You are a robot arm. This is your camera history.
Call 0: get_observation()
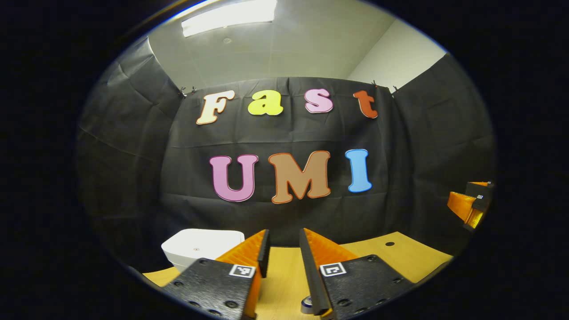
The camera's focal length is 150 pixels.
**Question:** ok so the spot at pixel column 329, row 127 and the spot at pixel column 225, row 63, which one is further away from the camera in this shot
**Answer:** The spot at pixel column 225, row 63

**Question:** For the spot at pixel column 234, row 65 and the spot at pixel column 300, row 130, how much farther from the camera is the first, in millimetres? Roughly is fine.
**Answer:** Around 707 mm

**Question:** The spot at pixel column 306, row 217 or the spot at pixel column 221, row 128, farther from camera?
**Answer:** The spot at pixel column 221, row 128

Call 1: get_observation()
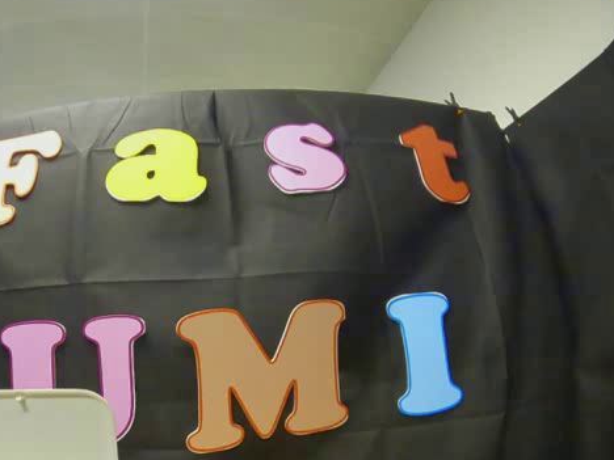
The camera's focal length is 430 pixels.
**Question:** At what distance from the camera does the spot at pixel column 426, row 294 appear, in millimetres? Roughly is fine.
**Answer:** Around 835 mm

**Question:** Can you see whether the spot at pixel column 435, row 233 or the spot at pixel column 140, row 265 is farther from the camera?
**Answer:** The spot at pixel column 435, row 233

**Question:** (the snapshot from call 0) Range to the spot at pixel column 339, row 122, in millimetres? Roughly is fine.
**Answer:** Around 757 mm

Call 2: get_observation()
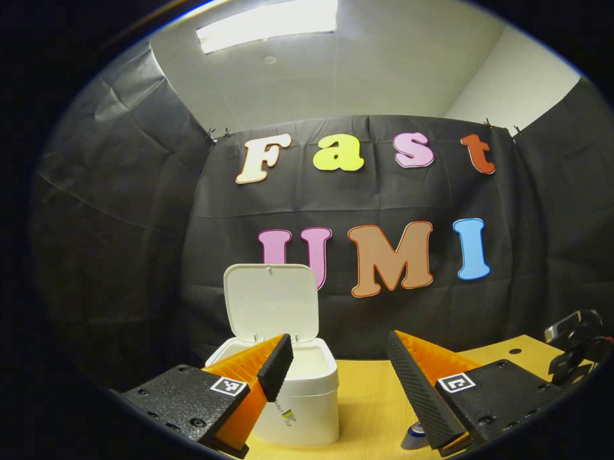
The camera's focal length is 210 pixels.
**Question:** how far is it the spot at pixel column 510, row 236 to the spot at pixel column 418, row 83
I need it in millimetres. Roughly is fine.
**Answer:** Around 1763 mm

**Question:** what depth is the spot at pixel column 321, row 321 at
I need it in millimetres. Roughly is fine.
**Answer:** Around 715 mm

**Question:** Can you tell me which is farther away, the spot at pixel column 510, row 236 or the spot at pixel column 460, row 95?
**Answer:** The spot at pixel column 460, row 95

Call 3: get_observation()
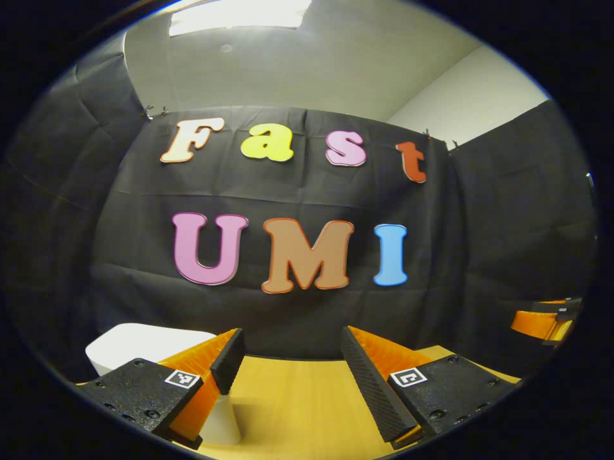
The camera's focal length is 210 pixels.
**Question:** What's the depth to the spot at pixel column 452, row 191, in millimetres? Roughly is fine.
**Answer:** Around 781 mm

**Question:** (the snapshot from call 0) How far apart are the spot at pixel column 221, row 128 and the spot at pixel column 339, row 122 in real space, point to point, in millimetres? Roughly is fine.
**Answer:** Around 724 mm

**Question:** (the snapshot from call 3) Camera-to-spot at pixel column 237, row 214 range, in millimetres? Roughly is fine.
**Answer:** Around 695 mm

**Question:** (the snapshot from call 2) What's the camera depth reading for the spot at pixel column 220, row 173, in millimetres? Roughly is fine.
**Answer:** Around 985 mm

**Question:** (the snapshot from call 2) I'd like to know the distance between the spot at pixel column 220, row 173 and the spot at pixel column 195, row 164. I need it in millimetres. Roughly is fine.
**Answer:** Around 152 mm

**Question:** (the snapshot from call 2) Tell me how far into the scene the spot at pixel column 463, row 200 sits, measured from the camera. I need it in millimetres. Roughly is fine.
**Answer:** Around 648 mm

